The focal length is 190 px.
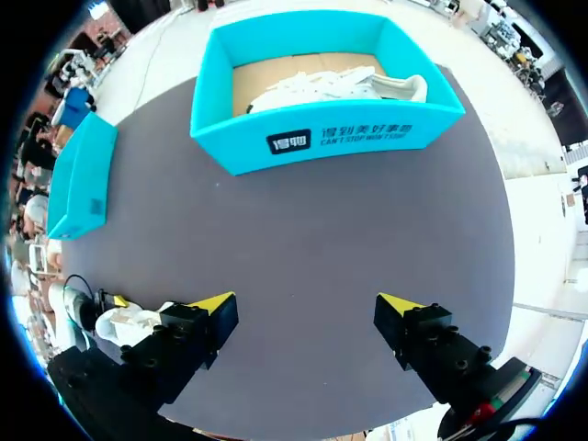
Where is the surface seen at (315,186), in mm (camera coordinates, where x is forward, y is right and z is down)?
(304, 14, -64)

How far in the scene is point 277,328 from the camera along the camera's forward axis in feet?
0.936

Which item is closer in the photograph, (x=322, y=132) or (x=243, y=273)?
(x=322, y=132)

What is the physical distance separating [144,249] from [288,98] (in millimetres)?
386

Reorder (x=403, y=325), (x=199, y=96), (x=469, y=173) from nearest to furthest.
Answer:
(x=403, y=325) < (x=199, y=96) < (x=469, y=173)

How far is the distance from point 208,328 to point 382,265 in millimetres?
281

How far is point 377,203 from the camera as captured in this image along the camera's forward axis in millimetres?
302

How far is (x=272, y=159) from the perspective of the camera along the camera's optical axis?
0.275 meters

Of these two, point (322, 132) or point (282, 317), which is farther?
point (282, 317)

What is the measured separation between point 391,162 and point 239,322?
385 millimetres

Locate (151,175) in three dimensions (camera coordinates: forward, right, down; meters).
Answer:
(0.306, -0.333, -0.110)

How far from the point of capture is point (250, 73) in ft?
1.048

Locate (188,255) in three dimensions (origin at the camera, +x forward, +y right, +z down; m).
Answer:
(0.294, -0.208, 0.053)

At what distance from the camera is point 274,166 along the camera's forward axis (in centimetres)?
30.4

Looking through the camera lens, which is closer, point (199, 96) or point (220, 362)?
point (199, 96)

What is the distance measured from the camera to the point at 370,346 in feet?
0.926

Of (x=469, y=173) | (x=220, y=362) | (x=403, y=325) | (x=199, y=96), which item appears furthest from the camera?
(x=469, y=173)

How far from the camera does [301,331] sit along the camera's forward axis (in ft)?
0.936

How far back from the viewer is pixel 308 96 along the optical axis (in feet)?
0.714

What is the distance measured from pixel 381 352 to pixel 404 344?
29.2cm

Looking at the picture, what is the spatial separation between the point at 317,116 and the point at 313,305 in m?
0.266

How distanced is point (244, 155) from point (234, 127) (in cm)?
7.2

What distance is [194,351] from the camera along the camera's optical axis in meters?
0.054
